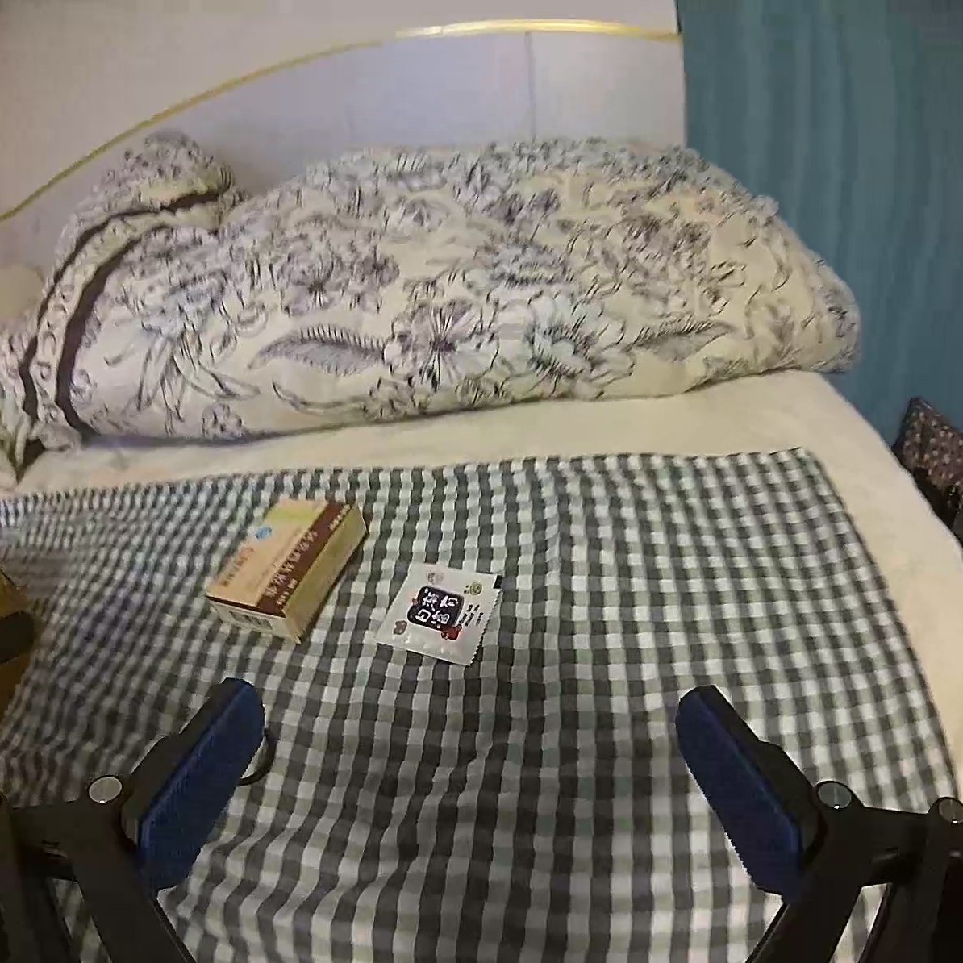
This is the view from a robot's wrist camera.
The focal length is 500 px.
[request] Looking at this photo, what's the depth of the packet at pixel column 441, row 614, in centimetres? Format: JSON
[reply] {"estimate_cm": 30.1}
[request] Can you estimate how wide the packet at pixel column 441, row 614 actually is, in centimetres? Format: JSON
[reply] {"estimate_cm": 6.3}
